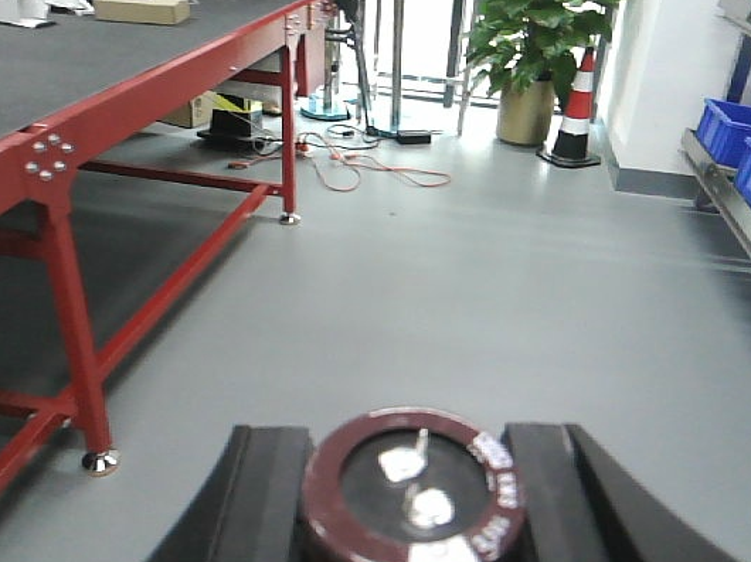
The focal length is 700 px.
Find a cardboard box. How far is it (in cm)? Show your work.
Pixel: (160, 10)
Endpoints: (93, 5), (188, 11)
Size in the image = √((188 − 93)² + (11 − 5)²) = 95 px
Actual size ≈ 25.3 cm
Depth = focal length × actual size ÷ size in the image = 700 × 25.3 ÷ 95 = 186.4 cm
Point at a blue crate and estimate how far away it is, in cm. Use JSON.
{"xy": [727, 123], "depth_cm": 248.6}
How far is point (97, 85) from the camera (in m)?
1.408
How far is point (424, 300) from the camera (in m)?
2.210
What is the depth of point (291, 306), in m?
2.150
